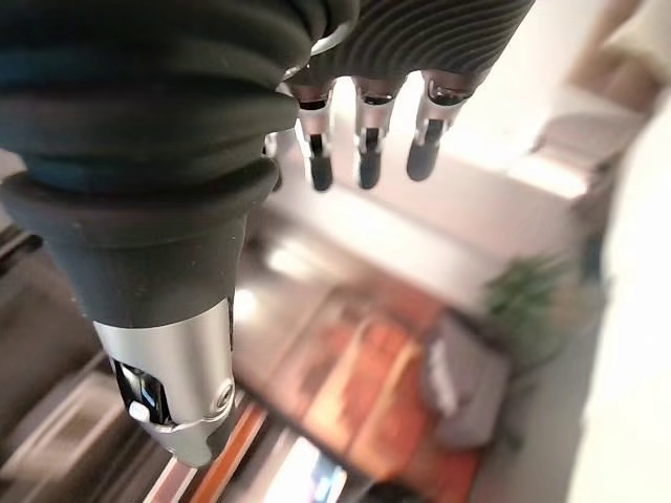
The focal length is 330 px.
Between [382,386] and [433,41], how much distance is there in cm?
149.1

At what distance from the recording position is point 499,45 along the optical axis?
88 mm

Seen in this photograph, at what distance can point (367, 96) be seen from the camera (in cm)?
13.1

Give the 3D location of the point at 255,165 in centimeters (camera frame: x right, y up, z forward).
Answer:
(-1.4, 2.3, 7.3)

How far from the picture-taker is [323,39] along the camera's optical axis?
0.066 metres

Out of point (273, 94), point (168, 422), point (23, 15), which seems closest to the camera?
point (23, 15)

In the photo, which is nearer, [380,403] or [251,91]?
[251,91]

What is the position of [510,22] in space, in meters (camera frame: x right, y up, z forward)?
(0.047, 0.060, 0.081)

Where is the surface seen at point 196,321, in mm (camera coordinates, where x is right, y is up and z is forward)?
(-31, -14, 84)

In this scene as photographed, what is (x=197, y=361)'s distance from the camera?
90 millimetres

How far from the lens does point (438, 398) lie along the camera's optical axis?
4.643 ft

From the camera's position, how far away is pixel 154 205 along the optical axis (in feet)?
0.204

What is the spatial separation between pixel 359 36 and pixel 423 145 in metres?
0.095

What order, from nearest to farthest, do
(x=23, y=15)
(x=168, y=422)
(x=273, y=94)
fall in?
(x=23, y=15) < (x=273, y=94) < (x=168, y=422)

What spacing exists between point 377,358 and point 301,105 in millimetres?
1462

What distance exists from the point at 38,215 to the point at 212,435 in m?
0.082

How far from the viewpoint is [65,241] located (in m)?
0.064

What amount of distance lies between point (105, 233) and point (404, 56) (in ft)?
0.276

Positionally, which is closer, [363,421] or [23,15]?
[23,15]

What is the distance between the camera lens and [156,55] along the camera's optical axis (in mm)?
48

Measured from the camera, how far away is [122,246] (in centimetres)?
6.5
